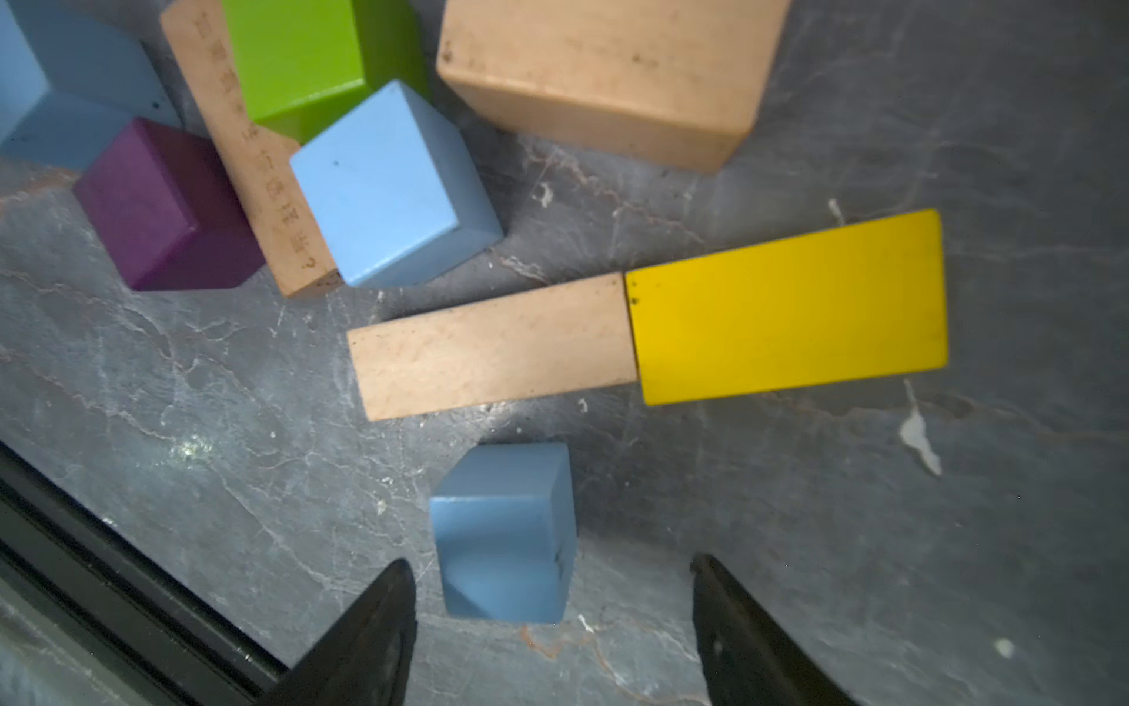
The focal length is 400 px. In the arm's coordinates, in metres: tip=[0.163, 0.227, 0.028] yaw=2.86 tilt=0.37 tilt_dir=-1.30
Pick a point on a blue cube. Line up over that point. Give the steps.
Blue cube: pixel (504, 532)
Spot straight below the gripper: (555, 576)
Error right in the picture ≈ -0.010 m
Error up in the picture ≈ 0.013 m
Picture right, in the arm's axes = (cos(yaw), sin(yaw)) = (cos(2.86), sin(2.86)) = (-0.961, 0.278)
Picture up, in the arm's axes = (-sin(yaw), cos(yaw)) = (-0.278, -0.961)
Move = error right * picture right + error up * picture up = -0.010 * (-0.961, 0.278) + 0.013 * (-0.278, -0.961) = (0.006, -0.015) m
Goal = tip + move = (0.163, 0.227) + (0.006, -0.015) = (0.169, 0.212) m
Length of the move = sqrt(0.006^2 + (-0.015)^2) = 0.016 m
Already lined up (within 0.02 m)? 0.016 < 0.02, so yes
